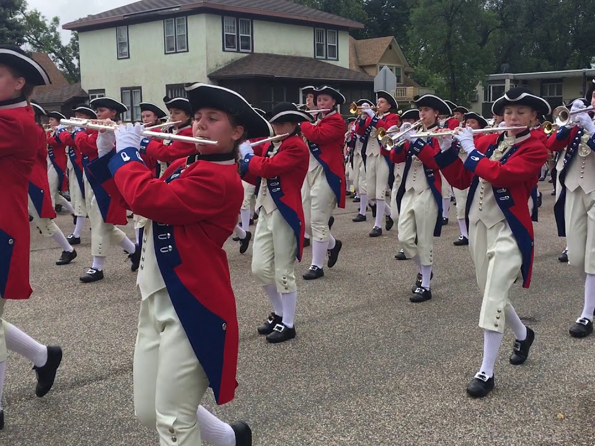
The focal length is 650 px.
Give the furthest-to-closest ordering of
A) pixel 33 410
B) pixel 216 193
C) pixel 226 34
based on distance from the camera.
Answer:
pixel 226 34 > pixel 33 410 > pixel 216 193

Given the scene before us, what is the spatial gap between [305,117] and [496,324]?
8.37ft

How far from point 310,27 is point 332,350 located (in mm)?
29132

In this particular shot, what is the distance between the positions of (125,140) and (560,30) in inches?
1996

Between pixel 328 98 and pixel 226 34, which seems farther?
pixel 226 34

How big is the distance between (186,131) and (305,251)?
349 centimetres

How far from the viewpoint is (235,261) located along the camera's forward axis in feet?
28.4

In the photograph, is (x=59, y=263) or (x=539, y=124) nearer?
(x=539, y=124)

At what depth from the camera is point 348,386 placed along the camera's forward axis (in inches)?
177

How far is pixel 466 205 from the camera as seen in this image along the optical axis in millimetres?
5026

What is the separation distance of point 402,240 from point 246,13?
80.9 ft

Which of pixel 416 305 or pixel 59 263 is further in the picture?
pixel 59 263

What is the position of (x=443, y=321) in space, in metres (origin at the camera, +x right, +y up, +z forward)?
(1.34, -0.91, 5.95)

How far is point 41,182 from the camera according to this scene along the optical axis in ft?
23.7

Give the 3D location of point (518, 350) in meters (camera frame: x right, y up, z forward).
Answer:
(1.66, -0.96, 4.86)

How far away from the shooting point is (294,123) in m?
5.79

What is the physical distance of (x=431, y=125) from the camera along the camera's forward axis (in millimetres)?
6659

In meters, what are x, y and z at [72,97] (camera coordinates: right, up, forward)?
(-11.70, 6.52, 33.67)

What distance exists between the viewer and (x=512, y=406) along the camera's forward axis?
4.18 m

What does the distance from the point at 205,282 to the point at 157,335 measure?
13.2 inches

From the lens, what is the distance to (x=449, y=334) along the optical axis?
5.57 metres

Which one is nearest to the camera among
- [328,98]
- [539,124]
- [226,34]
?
[539,124]

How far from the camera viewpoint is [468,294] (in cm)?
685
